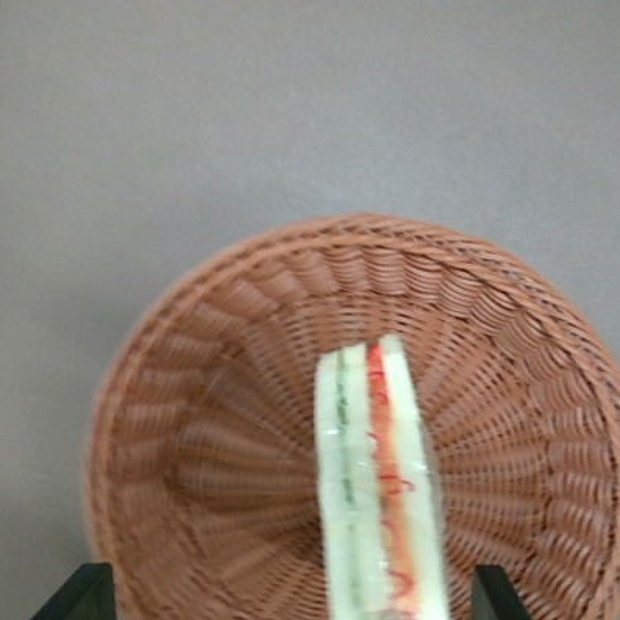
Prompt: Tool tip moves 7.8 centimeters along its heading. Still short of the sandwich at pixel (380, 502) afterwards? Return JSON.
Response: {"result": true}

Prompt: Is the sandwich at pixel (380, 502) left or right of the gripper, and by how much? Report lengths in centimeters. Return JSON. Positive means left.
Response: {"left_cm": -2.9}

